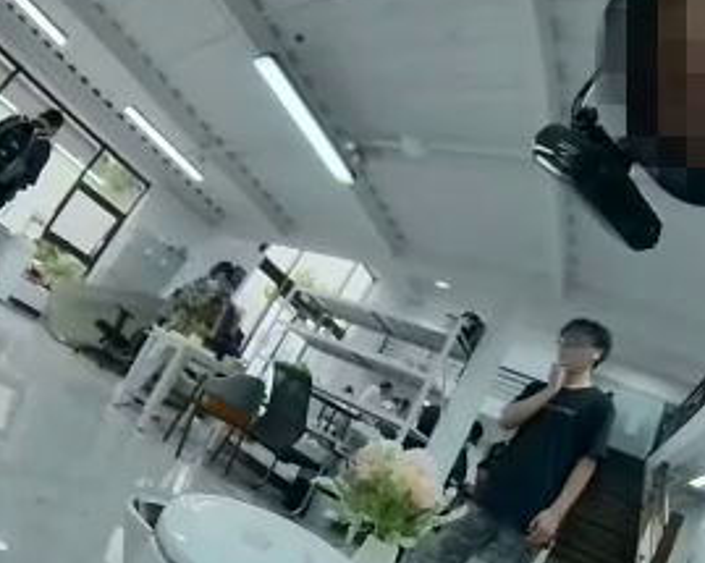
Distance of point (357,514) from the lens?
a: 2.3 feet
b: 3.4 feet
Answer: a
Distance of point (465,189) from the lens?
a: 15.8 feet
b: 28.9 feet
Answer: a
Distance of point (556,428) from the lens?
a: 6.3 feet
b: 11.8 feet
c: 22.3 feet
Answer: a
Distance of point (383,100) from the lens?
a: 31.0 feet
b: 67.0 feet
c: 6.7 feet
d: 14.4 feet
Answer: d
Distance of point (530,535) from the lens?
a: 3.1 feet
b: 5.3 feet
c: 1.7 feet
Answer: b
